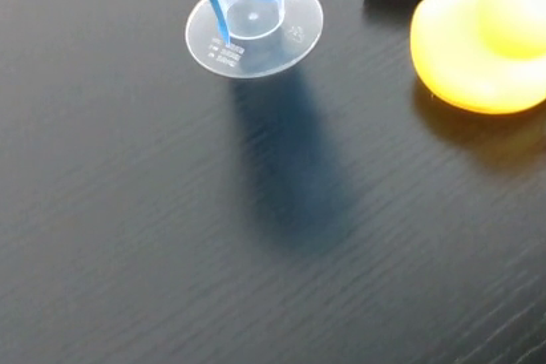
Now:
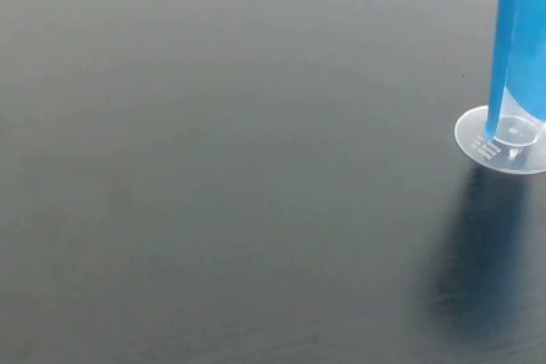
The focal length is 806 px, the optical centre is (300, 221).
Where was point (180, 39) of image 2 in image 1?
out of view
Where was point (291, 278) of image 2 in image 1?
[22, 333]
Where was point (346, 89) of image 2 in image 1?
[43, 27]
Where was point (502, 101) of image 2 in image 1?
out of view
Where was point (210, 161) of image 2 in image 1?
out of view
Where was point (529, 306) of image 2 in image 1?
[318, 256]
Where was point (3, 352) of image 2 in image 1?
out of view
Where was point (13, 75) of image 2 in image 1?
out of view
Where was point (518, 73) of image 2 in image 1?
out of view
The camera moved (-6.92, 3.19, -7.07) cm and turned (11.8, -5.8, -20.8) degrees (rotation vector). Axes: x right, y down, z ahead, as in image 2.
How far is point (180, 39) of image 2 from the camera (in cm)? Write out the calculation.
Same point in image 1: out of view, so can't triangulate
Estimated depth ≈ 43.9 cm
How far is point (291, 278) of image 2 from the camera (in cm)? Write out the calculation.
Same point in image 1: (22, 333)
Lens distortion: small
Corrected for the turn = (22, 333) rotated by (-11.8, 5.8, 20.8) degrees = (49, 405)
Disparity in x = 49 − 291 = -242 px
Pixels from centre = 49 − 300 = -251 px
Depth = (focal length × move right − pixels from centre × move ahead) ÷ disparity = (806 × (-6.92) − (-251) × (-7.07)) ÷ (-242) = (-5577.52 − 1774.57) ÷ (-242) = -7352.09 ÷ (-242) = 30.4 cm
